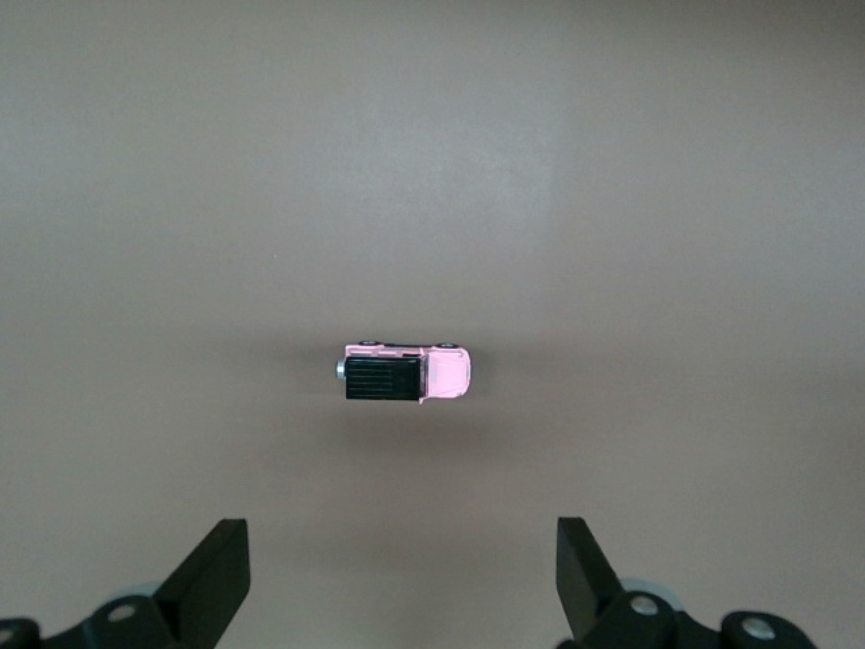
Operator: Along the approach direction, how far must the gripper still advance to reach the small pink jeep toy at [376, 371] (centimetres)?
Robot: 33.2
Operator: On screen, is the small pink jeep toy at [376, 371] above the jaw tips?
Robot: Yes
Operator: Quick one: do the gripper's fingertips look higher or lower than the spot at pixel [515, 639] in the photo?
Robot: Higher
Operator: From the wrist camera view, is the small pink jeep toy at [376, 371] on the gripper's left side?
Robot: Yes
